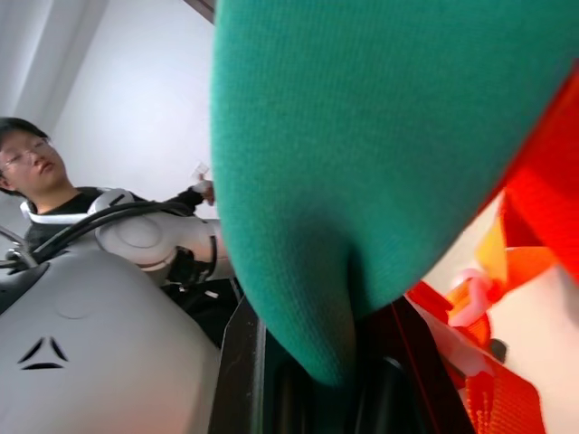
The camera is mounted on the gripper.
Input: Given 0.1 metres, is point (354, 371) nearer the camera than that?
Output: yes
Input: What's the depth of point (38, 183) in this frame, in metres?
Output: 1.016 metres.
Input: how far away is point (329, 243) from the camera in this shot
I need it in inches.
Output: The depth is 2.1 inches.
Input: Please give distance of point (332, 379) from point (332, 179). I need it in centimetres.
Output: Somewhere around 3.5 centimetres.
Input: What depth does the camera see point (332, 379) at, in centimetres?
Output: Estimated at 6.1 centimetres.
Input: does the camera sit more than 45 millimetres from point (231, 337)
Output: yes
